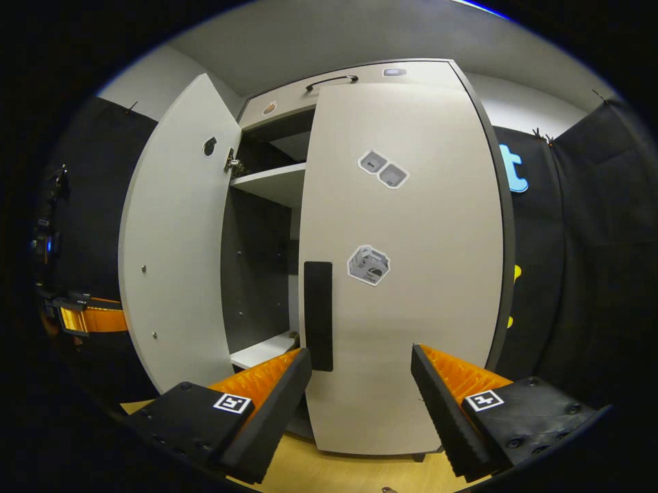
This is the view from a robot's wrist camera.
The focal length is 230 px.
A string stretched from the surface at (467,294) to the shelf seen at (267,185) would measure 0.465 meters.
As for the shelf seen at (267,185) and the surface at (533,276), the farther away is the surface at (533,276).
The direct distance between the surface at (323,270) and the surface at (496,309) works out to 0.200 meters.
